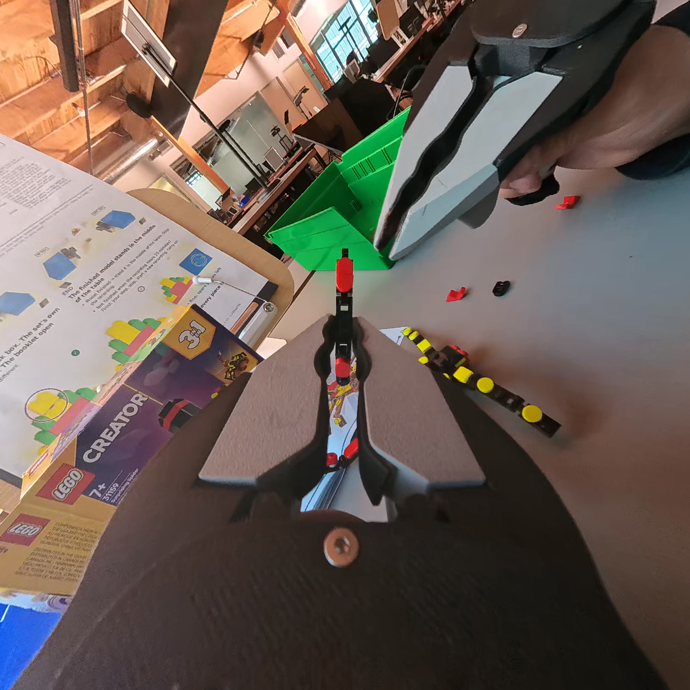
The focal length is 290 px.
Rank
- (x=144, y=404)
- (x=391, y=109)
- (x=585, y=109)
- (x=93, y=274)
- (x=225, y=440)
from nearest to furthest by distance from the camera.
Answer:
(x=225, y=440) → (x=585, y=109) → (x=144, y=404) → (x=93, y=274) → (x=391, y=109)

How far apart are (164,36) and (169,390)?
6319 millimetres

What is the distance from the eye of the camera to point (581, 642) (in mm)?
40

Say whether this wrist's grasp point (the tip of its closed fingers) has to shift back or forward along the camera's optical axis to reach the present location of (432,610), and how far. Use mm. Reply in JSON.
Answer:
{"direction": "back", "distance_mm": 109}

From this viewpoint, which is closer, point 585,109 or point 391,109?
point 585,109

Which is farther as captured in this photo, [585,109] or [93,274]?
[93,274]

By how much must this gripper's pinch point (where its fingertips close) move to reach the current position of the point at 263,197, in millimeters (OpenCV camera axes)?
(-588, -1045, 1932)

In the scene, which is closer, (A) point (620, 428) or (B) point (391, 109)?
(A) point (620, 428)

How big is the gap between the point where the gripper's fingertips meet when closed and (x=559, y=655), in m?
0.13

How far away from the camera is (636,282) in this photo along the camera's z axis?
0.534 feet

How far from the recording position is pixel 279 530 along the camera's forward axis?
5.2 cm

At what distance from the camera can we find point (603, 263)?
0.601ft

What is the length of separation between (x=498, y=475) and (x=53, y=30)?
18.131 feet

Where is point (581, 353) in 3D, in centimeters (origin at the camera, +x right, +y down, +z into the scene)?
(12.9, 0.5, 15.8)

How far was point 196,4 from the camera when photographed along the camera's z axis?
11.923ft

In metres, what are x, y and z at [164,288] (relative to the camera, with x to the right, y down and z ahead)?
(-0.203, -0.064, 0.326)

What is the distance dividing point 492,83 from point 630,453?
198 millimetres

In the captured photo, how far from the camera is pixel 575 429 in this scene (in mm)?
139

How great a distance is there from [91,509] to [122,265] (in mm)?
248

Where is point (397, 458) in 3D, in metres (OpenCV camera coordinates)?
(0.012, 0.027, 0.068)

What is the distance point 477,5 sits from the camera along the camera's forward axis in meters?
0.15

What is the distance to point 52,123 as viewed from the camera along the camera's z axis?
14.614 feet

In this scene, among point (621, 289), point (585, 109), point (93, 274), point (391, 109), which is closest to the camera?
point (585, 109)

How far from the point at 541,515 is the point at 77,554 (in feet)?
0.88

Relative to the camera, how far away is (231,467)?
67mm

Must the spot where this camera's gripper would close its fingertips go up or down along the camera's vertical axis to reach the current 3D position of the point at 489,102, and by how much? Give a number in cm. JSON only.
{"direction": "up", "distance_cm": 10.3}

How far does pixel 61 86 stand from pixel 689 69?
255.71 inches
